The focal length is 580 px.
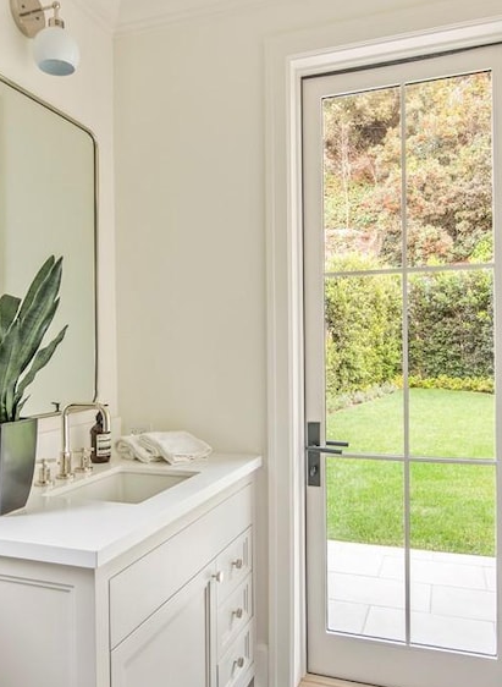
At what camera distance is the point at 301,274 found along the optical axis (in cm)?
214

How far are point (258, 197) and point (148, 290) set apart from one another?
21.2 inches

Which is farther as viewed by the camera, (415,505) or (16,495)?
(415,505)

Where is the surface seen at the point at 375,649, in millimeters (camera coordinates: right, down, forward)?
(449, 1103, 1993)

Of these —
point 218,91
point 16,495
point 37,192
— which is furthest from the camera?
point 218,91

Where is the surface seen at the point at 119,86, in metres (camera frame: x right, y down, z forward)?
(-0.51, -0.98, 2.31)

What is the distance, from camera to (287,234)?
204 centimetres

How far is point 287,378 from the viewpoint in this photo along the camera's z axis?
2.01 metres

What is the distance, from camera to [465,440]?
1.96m

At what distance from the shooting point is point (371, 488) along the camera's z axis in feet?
6.67

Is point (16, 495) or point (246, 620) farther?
point (246, 620)

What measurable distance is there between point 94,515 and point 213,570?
467 millimetres

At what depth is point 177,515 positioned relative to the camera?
1.37 meters

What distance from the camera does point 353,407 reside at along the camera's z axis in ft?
6.82

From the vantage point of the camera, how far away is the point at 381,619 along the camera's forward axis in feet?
6.56

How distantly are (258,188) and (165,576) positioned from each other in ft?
4.43

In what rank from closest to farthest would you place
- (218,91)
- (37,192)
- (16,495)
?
1. (16,495)
2. (37,192)
3. (218,91)

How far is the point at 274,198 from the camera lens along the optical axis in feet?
6.73

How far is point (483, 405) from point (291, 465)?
68 cm

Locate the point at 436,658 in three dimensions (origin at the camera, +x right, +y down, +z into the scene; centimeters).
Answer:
(65, 109, 193)

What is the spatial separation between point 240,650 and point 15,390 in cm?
112

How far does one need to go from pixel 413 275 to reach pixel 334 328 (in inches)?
12.8
